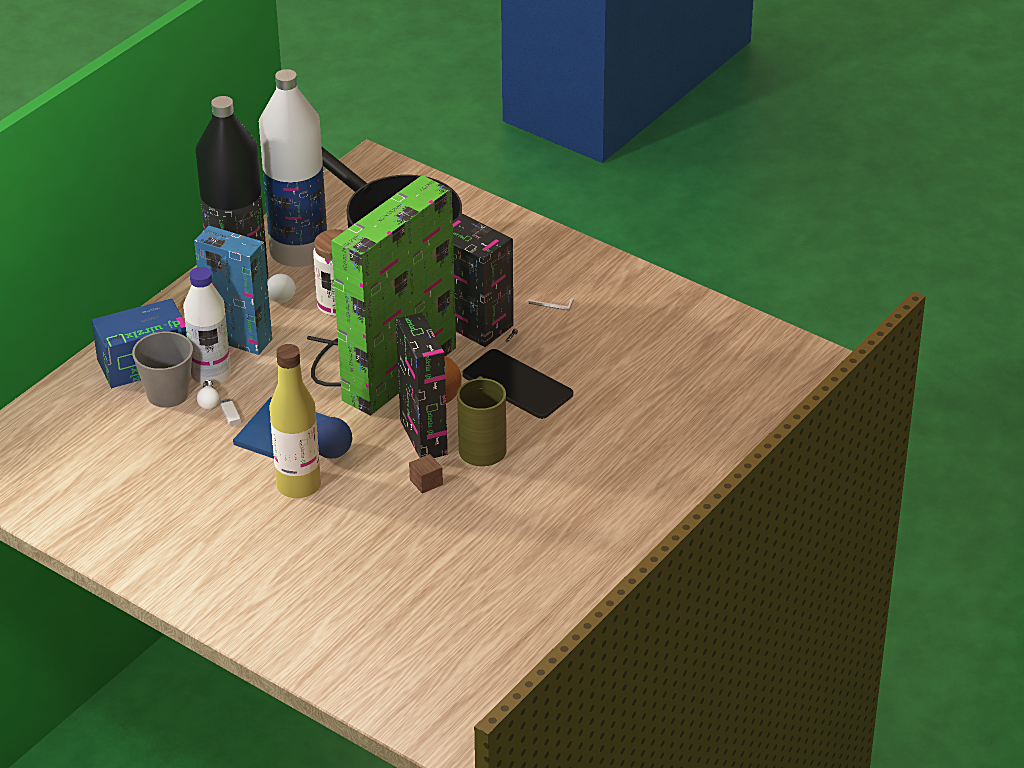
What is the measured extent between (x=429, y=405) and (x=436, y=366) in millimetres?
66

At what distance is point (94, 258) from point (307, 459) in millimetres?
702

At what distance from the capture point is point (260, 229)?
3840 mm

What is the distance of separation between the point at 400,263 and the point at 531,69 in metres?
2.136

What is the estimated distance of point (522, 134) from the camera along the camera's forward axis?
575.5 centimetres

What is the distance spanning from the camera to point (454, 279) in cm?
375.2

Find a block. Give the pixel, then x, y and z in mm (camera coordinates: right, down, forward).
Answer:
(426, 473), at (-114, 120, 3536)

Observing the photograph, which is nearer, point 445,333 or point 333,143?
point 445,333

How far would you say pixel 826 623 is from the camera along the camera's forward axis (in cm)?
383.7

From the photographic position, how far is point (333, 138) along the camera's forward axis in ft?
18.861

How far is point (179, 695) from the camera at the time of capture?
449.9cm

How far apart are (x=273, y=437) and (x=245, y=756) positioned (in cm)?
105.5

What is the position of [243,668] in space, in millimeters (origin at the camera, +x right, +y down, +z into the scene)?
(-337, 357, 3320)

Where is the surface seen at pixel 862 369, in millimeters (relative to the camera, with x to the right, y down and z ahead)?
(471, -20, 3560)

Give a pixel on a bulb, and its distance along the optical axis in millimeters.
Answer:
(207, 395), 3669 millimeters

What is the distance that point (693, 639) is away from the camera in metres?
3.440

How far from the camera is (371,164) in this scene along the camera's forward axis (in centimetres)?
413.2

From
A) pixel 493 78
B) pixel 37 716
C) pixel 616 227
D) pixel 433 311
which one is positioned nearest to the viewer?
pixel 433 311

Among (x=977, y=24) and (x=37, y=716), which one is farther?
(x=977, y=24)
